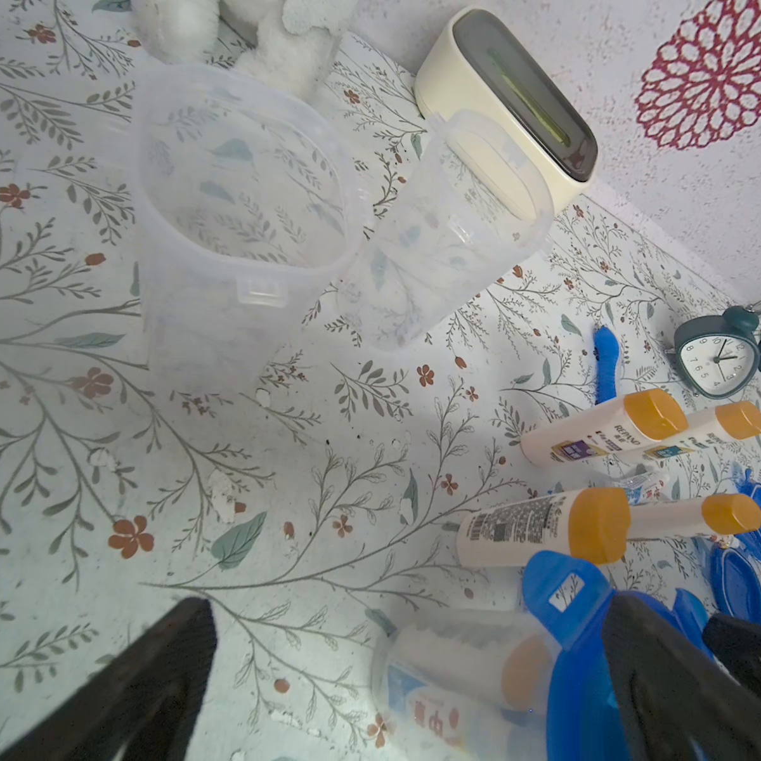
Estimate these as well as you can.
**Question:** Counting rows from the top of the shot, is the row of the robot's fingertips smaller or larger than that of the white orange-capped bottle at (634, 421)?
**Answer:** The row number is larger for the robot's fingertips.

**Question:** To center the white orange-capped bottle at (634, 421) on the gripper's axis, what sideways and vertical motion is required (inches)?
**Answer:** Move 5.8in right and 2.7in down.

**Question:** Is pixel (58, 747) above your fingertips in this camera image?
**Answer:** No.

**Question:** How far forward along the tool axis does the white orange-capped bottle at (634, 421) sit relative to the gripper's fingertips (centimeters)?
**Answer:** Approx. 18.4cm.

